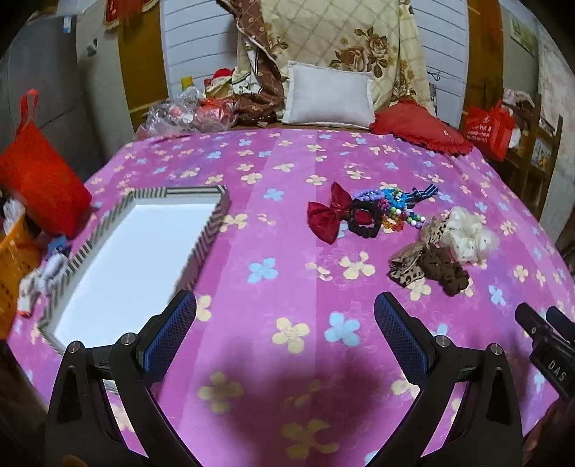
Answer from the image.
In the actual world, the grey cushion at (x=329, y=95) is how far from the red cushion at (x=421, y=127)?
~41.6cm
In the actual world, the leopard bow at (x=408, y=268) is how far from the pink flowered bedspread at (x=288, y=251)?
~15.5cm
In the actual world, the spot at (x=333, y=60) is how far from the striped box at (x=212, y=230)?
~105.2cm
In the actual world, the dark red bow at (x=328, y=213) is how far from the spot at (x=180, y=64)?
~126.3cm
